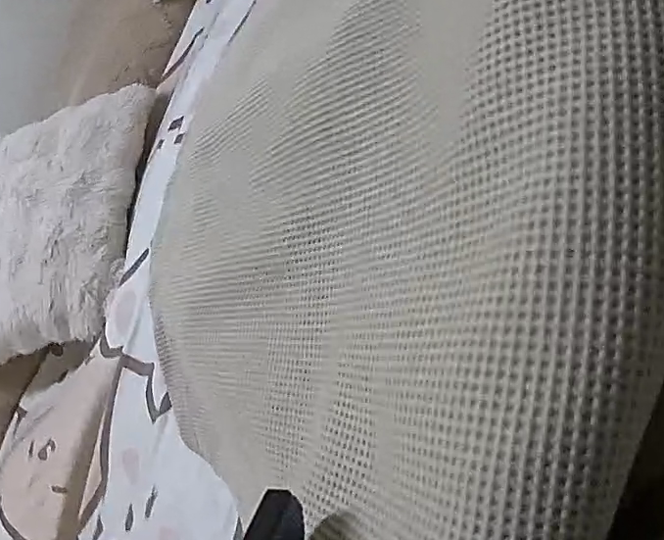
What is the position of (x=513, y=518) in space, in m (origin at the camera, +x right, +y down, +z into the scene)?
(0.025, 0.035, 0.076)

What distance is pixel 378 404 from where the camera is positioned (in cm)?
11.0

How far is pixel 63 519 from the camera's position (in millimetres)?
538

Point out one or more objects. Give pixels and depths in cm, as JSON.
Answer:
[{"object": "beige waffle-knit garment", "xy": [453, 226], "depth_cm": 10.2}]

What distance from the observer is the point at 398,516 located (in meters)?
0.091

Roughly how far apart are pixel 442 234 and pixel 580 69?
3.8 cm

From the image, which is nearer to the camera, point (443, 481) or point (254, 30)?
point (443, 481)

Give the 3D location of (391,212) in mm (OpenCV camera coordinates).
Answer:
(13, -12, 128)

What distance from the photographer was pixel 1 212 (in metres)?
0.769

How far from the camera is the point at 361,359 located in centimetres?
12.4

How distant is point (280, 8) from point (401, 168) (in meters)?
0.126

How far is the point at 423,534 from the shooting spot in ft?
0.277

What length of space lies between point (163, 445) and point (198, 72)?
1.523 ft

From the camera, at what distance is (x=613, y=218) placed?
78mm

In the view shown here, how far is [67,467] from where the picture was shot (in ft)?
1.811

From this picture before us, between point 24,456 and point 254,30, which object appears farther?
point 24,456

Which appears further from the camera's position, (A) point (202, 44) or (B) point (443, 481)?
(A) point (202, 44)
